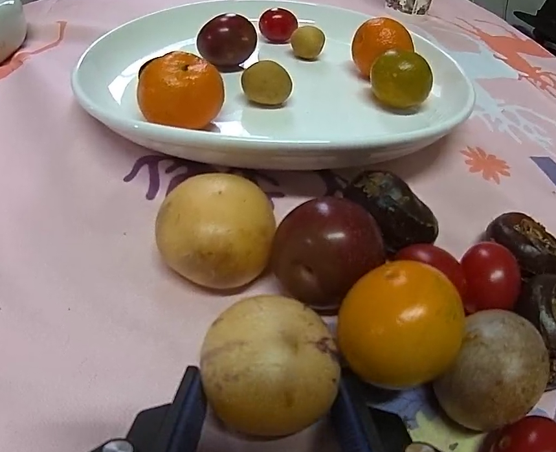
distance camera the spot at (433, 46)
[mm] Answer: I'd say 272 millimeters.
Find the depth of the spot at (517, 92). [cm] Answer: Around 30.5 centimeters.
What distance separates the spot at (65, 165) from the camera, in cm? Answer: Maybe 19.3 centimeters.
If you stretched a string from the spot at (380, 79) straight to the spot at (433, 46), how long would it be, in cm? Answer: About 9.2 centimeters, straight-line.
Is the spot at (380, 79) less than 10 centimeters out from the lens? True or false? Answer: false
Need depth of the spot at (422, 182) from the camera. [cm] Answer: That's 20.1 centimeters.
